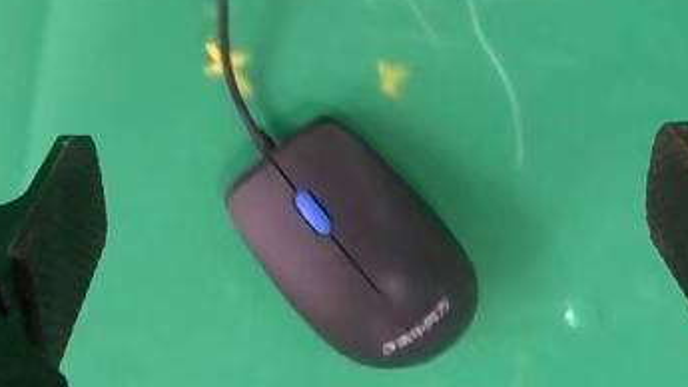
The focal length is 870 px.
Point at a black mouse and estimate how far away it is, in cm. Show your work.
Location: (357, 250)
Edges: (293, 306), (417, 196)
Span in pixels = √((417 − 293)² + (306 − 196)²) = 166 px
True span ≈ 5.7 cm
Depth = focal length × true span / span in pixels = 870 × 5.7 / 166 = 29.9 cm
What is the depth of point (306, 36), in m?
0.280
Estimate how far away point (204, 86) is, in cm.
27.9
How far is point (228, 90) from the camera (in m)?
0.282
